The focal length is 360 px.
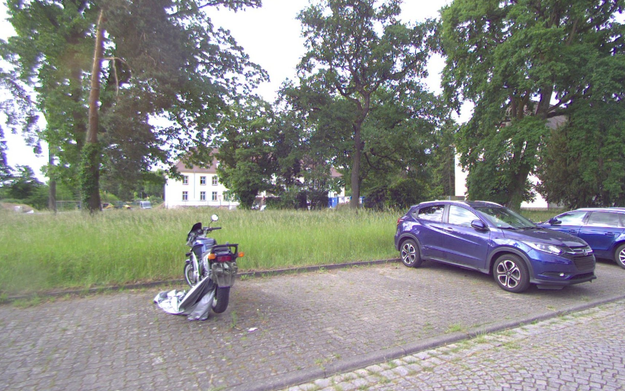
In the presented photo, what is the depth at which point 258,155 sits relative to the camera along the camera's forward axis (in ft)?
185

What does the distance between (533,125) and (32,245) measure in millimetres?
25600

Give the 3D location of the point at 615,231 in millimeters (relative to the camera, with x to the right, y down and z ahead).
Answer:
(7585, 870, 8681)

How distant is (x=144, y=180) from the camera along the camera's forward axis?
29157 mm

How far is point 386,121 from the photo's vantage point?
79.8 ft

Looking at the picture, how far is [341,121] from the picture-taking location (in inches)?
1080

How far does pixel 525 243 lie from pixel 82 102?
80.5 ft

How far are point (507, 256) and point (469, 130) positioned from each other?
29.0 meters

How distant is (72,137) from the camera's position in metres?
25.0

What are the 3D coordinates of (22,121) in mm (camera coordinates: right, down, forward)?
(-30114, -7373, 39025)

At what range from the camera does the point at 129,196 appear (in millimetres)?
20340

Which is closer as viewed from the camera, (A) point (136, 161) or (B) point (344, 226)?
(B) point (344, 226)

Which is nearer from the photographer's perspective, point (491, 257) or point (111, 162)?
point (491, 257)

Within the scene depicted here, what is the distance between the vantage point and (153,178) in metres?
26.1

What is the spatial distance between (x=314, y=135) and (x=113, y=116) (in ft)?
41.0

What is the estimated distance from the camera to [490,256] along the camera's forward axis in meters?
6.72

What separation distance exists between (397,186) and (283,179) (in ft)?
67.8

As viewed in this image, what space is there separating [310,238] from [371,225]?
2.70 metres

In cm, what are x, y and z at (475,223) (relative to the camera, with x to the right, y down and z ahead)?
(325, 54, 704)

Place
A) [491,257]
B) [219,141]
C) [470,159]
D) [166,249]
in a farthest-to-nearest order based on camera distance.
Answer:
[219,141]
[470,159]
[166,249]
[491,257]

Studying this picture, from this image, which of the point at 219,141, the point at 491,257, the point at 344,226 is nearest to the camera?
the point at 491,257

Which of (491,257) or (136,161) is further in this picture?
(136,161)

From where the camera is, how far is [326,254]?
346 inches
